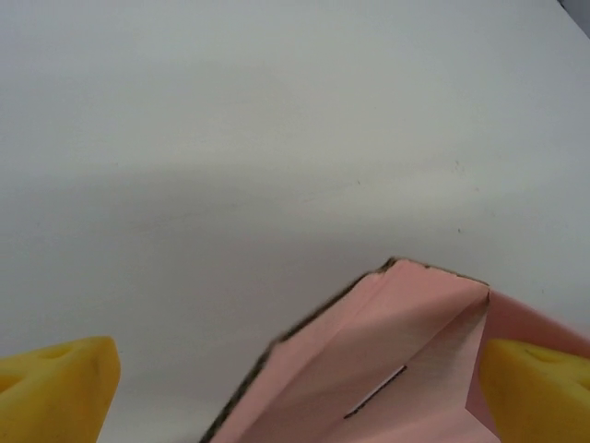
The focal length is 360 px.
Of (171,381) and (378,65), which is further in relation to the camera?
(378,65)

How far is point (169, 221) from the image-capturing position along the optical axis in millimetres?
253

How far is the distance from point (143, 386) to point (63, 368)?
14.9cm

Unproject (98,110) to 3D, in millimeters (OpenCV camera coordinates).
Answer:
(-151, -86, 279)

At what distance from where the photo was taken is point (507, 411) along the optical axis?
3.31 inches

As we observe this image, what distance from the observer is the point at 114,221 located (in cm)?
24.4

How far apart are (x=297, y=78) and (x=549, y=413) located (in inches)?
12.86

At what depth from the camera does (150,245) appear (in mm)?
243

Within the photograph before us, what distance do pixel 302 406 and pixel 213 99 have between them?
247 mm

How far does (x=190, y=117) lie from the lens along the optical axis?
0.295 m

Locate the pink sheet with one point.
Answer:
[387, 360]

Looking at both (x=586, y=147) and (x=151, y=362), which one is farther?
(x=586, y=147)

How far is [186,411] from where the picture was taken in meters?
0.206

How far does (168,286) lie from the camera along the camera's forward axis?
234 millimetres

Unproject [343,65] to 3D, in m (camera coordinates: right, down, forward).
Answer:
(0.052, -0.160, 0.368)

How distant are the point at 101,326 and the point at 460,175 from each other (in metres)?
0.318

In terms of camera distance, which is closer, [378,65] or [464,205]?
[464,205]

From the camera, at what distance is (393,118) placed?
35.1 cm
